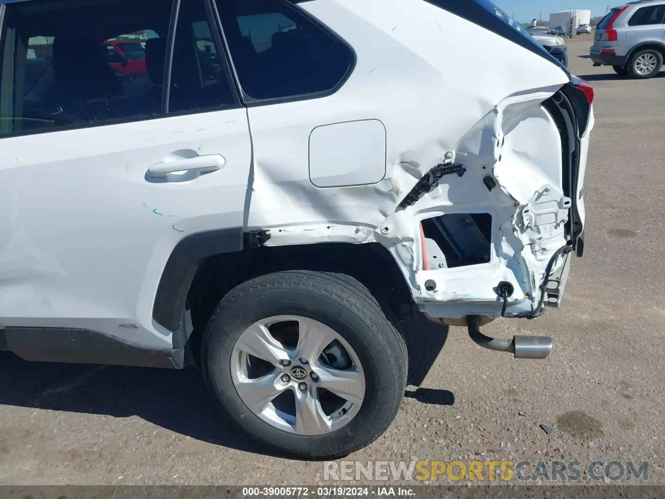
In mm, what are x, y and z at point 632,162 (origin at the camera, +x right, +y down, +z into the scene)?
(3650, -1063, 7047)

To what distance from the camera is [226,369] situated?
2582mm

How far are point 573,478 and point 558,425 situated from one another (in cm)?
32

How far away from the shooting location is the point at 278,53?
7.87ft

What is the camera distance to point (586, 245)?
15.5 feet

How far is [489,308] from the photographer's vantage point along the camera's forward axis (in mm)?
2381

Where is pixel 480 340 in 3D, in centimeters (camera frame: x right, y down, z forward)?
(65, 40, 254)

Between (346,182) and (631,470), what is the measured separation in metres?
1.79

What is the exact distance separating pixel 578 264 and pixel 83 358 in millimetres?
3507

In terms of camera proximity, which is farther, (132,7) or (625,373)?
(625,373)

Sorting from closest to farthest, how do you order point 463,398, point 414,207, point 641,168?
point 414,207, point 463,398, point 641,168

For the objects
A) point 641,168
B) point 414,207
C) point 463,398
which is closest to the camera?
point 414,207

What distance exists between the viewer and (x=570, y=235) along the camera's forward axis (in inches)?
95.9

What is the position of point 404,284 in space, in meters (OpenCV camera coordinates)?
(0.31, 0.15, 2.52)

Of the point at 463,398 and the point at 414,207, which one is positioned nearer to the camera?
the point at 414,207

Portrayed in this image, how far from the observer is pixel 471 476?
8.41ft

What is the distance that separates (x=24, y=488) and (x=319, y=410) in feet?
4.52

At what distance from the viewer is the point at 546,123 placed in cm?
231

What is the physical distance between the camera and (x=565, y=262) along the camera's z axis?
2607 mm

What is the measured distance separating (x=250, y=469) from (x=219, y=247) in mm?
1063

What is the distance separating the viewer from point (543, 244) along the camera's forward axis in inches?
91.7

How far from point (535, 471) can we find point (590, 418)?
48 cm

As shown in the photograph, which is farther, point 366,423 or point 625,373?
point 625,373
